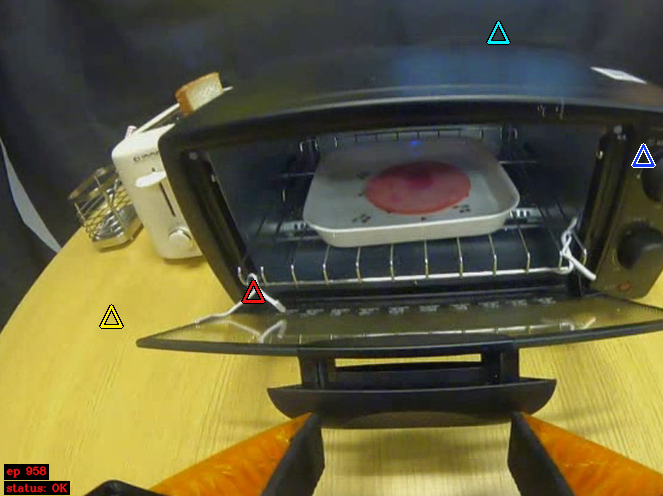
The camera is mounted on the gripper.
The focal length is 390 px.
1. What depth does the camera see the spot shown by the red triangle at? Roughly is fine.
approximately 268 mm
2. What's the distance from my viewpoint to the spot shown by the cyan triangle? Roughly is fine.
approximately 514 mm
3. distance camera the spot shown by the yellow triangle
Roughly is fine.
approximately 365 mm
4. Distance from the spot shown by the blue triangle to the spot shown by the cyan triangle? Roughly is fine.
approximately 506 mm
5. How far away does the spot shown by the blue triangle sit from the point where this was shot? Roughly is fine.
approximately 158 mm
